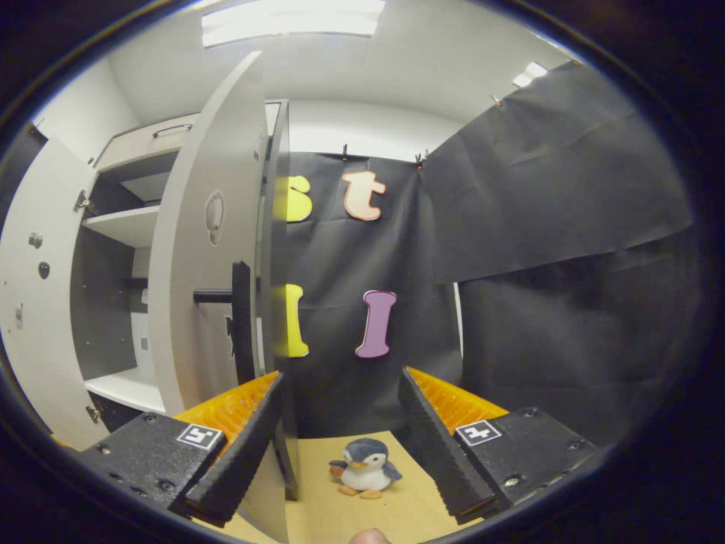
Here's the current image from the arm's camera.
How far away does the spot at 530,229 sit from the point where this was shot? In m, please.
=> The z-distance from the camera to the spot at 530,229 is 0.54 m.
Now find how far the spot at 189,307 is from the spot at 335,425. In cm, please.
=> The distance separating the spot at 335,425 and the spot at 189,307 is roughly 105 cm.
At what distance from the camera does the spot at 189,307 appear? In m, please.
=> In camera coordinates, the spot at 189,307 has a depth of 0.12 m.
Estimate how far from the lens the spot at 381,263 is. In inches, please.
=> The distance from the camera to the spot at 381,263 is 39 in.
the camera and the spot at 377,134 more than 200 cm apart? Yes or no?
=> No
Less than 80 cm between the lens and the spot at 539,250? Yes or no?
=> Yes
